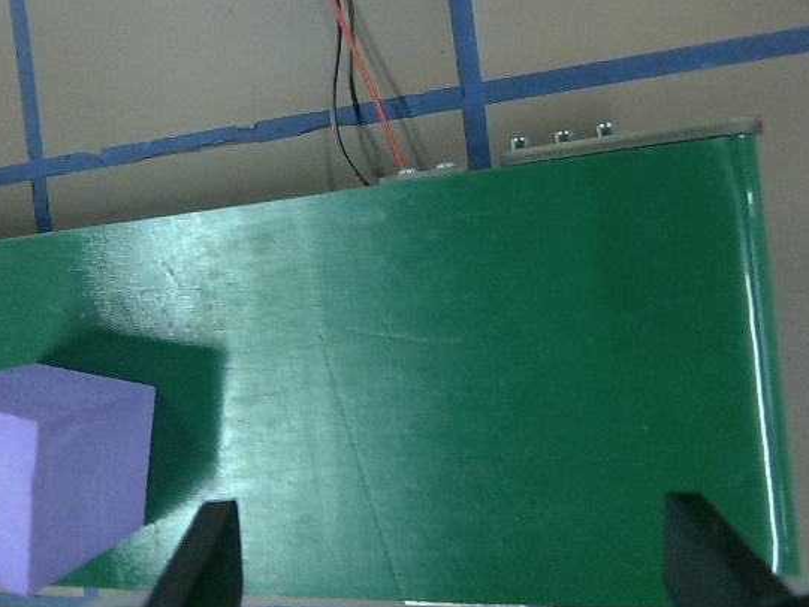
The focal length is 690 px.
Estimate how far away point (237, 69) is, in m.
0.34
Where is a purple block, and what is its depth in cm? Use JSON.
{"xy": [32, 452], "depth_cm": 23.1}
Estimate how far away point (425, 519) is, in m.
0.25
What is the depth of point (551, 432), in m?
0.23
